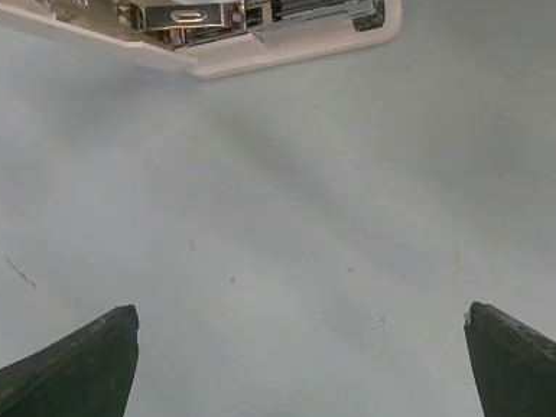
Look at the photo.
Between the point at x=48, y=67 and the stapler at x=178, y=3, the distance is 106 millimetres.
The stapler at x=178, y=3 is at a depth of 245 millimetres.
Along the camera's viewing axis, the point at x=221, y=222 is 269 millimetres out.
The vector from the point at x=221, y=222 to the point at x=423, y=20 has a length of 129 millimetres.
